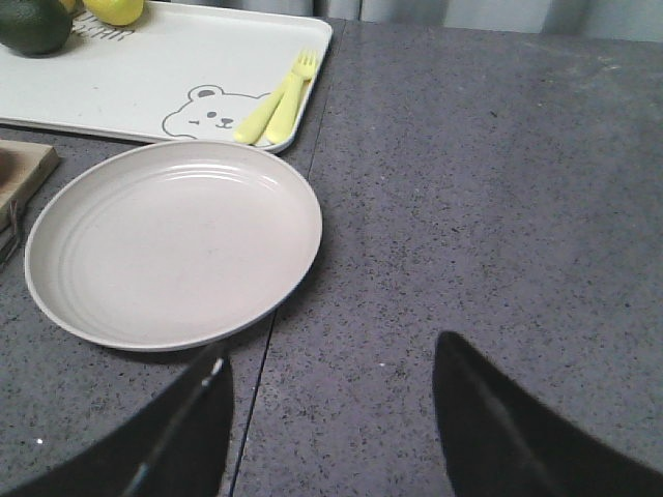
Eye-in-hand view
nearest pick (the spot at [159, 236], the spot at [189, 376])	The spot at [189, 376].
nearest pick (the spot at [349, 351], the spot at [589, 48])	The spot at [349, 351].
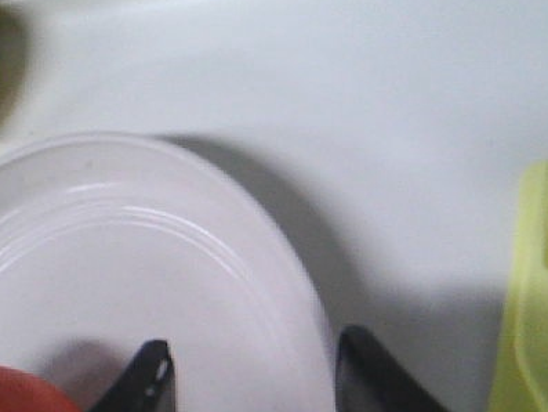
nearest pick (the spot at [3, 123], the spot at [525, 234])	The spot at [525, 234].
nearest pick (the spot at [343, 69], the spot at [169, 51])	The spot at [343, 69].
